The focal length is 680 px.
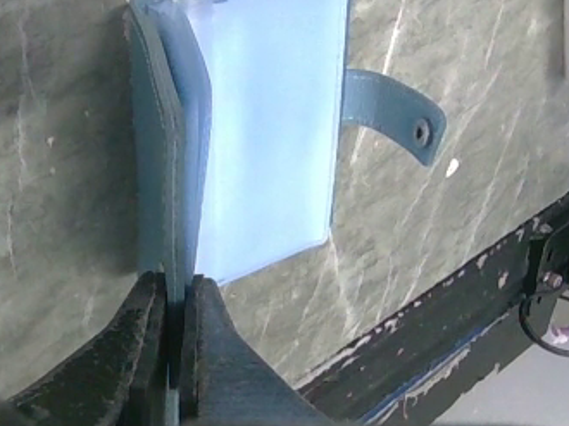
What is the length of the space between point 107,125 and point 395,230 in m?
0.177

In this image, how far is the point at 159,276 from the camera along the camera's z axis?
0.450ft

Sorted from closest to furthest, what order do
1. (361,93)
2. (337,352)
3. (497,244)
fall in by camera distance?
(361,93)
(337,352)
(497,244)

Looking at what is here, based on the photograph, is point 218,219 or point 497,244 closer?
point 218,219

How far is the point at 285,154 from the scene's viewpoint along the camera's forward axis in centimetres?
22.3

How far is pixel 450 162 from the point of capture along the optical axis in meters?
0.348

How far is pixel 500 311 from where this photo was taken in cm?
46.3

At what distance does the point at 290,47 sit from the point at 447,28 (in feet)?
0.396

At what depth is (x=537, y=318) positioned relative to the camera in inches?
19.75

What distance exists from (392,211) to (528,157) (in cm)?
12.3

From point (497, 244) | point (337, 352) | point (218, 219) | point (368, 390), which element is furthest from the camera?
point (497, 244)

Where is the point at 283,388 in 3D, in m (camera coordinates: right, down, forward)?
(0.000, 0.022, 0.085)

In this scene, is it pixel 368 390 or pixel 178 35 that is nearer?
pixel 178 35

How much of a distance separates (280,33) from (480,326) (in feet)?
1.003

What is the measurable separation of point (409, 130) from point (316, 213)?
0.043m

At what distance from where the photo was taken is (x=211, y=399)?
0.263 ft

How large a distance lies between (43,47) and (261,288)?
141 millimetres

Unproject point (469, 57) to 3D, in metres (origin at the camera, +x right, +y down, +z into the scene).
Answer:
(0.085, -0.072, 0.323)

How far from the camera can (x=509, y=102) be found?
0.366 m

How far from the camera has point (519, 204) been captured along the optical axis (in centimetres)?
42.4

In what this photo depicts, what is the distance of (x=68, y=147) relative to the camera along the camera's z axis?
0.193m

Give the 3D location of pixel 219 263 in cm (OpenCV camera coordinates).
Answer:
(-2.2, 1.7, 22.5)

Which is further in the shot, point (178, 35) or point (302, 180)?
point (302, 180)
